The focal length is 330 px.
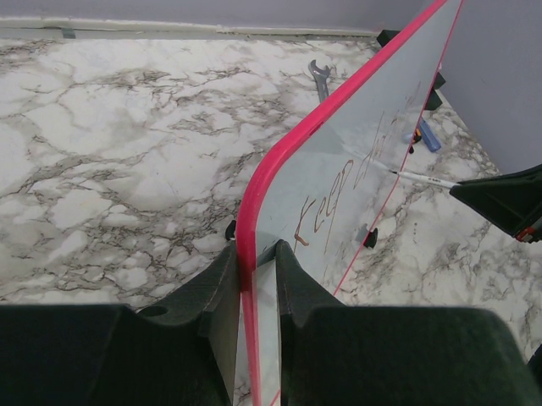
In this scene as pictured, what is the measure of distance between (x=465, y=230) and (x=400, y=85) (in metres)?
0.475

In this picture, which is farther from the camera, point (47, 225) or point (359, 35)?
point (359, 35)

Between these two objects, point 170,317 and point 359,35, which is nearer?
point 170,317

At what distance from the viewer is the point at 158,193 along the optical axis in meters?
0.398

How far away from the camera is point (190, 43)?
539 millimetres

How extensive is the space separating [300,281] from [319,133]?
0.213 ft

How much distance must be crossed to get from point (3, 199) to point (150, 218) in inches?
5.51

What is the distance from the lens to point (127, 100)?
1.439 ft

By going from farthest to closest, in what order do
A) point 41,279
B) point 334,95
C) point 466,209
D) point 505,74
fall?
point 505,74 → point 466,209 → point 41,279 → point 334,95

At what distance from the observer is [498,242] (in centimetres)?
64.0

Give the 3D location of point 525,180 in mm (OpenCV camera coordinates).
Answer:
(274, -29, 357)

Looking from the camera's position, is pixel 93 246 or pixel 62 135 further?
pixel 62 135

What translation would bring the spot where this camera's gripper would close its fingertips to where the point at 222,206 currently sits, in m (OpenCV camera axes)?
(-0.059, -0.019, 0.277)

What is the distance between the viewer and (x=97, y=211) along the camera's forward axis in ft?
1.178

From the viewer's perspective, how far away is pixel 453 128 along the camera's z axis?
771mm

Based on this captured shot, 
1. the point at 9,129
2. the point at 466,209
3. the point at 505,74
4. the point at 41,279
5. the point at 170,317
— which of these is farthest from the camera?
the point at 505,74

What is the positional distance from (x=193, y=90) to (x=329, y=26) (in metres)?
0.423

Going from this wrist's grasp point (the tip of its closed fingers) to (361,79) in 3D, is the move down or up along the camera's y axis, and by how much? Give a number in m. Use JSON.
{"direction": "up", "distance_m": 0.079}

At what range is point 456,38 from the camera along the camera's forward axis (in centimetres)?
79.9

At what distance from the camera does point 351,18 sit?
75.8 cm

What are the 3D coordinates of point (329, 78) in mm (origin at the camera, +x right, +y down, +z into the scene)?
(111, -255, 654)

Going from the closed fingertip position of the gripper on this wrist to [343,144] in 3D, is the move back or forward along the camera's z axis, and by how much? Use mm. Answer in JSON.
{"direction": "forward", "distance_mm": 24}

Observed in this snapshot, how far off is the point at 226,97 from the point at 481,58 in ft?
2.096

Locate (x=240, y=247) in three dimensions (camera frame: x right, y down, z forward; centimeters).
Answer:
(-1.2, 1.5, 12.1)

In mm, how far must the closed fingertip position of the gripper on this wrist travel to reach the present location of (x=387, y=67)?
127

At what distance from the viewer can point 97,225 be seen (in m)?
0.353

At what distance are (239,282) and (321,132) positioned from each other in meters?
0.072
